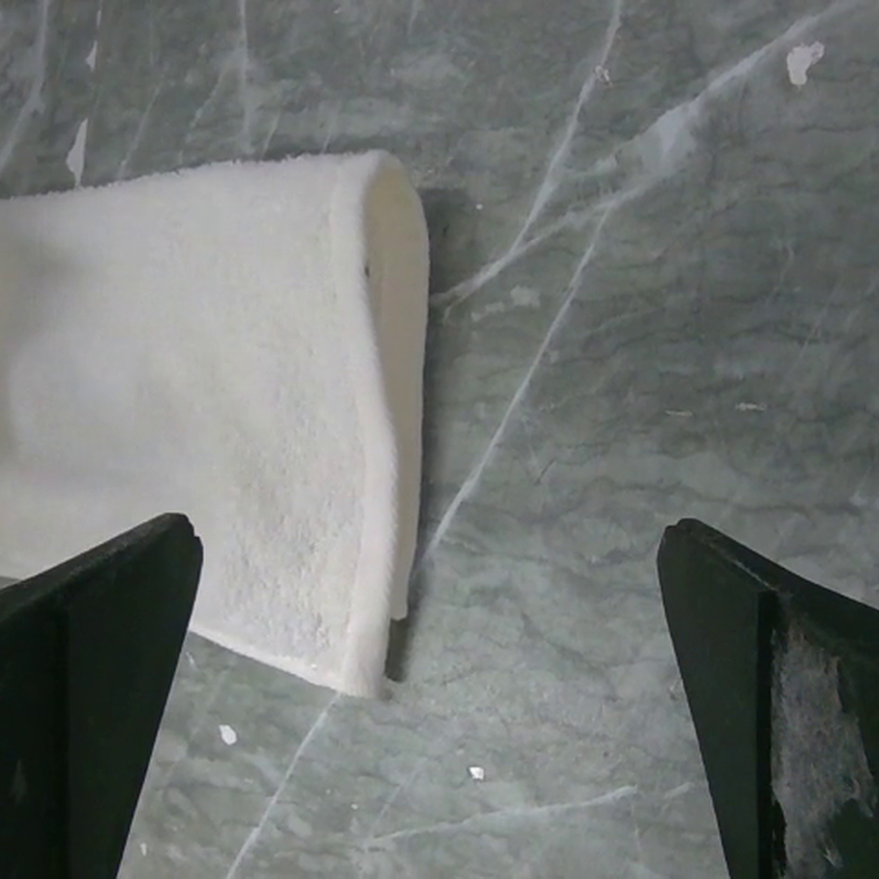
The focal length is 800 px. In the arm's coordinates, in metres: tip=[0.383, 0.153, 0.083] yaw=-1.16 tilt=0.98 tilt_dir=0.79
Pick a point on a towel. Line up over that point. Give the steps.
Towel: pixel (154, 330)
Spot straight below the gripper: (571, 509)
Offset right in the image ≈ -0.143 m
Offset up in the image ≈ 0.057 m
Image right, in the arm's axes = (cos(yaw), sin(yaw)) = (cos(-1.16), sin(-1.16)) = (0.399, -0.917)
Image up, in the arm's axes = (-sin(yaw), cos(yaw)) = (0.917, 0.399)
Move = offset right × image right + offset up × image up = -0.143 × (0.399, -0.917) + 0.057 × (0.917, 0.399) = (-0.005, 0.154) m
Goal = tip + move = (0.383, 0.153) + (-0.005, 0.154) = (0.378, 0.307) m
Length of the move = √((-0.005)² + 0.154²) = 0.154 m
Lined up to begin with (within 0.02 m)? 0.154 ≥ 0.02, so no
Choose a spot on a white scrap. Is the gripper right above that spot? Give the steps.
White scrap: pixel (806, 54)
Spot straight below the gripper: (571, 509)
Offset right in the image ≈ 0.061 m
Offset up in the image ≈ 0.109 m
Image right, in the arm's axes = (cos(yaw), sin(yaw)) = (cos(-1.16), sin(-1.16)) = (0.399, -0.917)
Image up, in the arm's axes = (-sin(yaw), cos(yaw)) = (0.917, 0.399)
Move = offset right × image right + offset up × image up = 0.061 × (0.399, -0.917) + 0.109 × (0.917, 0.399) = (0.124, -0.012) m
Goal = tip + move = (0.383, 0.153) + (0.124, -0.012) = (0.507, 0.141) m
Length of the move = √(0.124² + (-0.012)²) = 0.125 m
Lined up (within 0.02 m)? 0.125 ≥ 0.02, so no
